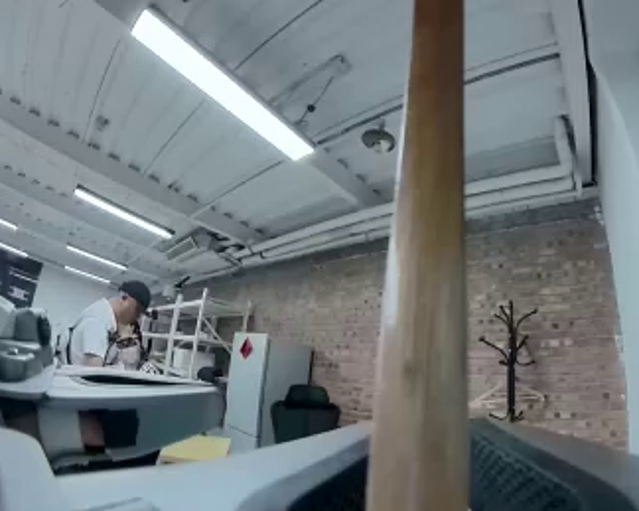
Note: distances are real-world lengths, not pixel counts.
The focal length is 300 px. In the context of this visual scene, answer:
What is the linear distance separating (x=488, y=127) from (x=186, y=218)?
3.20m

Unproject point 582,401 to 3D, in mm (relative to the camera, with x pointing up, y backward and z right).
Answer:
(-859, -1122, 1431)

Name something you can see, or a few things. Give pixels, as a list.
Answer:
- hanger [425, 273]

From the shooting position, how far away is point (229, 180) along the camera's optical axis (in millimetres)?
3082

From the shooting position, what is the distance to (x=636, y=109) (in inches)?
23.74

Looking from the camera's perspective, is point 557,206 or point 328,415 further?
point 328,415

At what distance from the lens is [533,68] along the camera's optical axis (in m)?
1.21

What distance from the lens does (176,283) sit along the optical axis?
16.010 ft

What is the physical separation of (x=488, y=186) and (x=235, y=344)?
2453 millimetres

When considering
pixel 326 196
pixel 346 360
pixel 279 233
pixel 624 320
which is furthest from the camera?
pixel 279 233

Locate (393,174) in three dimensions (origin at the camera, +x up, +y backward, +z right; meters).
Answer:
(0.685, -2.427, 0.582)

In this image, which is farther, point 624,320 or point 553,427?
point 553,427

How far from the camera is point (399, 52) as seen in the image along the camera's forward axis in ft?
4.69

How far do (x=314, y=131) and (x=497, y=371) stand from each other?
2.11m

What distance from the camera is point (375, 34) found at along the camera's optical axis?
1.38 metres

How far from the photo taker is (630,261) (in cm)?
82.5

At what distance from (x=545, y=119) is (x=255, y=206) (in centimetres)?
293.1

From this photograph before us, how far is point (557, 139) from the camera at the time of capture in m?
1.40
